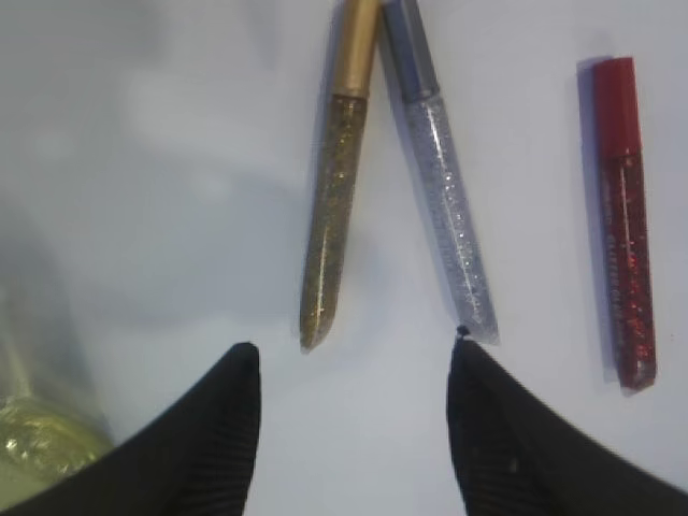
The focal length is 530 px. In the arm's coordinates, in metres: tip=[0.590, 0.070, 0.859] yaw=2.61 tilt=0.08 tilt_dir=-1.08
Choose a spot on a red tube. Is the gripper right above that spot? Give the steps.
Red tube: pixel (615, 74)
Spot straight below the gripper: (368, 248)
Error right in the picture ≈ 0.082 m
Error up in the picture ≈ 0.064 m
Picture right, in the arm's axes = (cos(yaw), sin(yaw)) = (cos(2.61), sin(2.61)) = (-0.862, 0.507)
Picture up, in the arm's axes = (-sin(yaw), cos(yaw)) = (-0.507, -0.862)
Move = error right × picture right + error up × picture up = 0.082 × (-0.862, 0.507) + 0.064 × (-0.507, -0.862) = (-0.103, -0.014) m
Goal = tip + move = (0.590, 0.070) + (-0.103, -0.014) = (0.487, 0.056) m
Length of the move = √((-0.103)² + (-0.014)²) = 0.104 m
Lined up (within 0.02 m)? 0.104 ≥ 0.02, so no
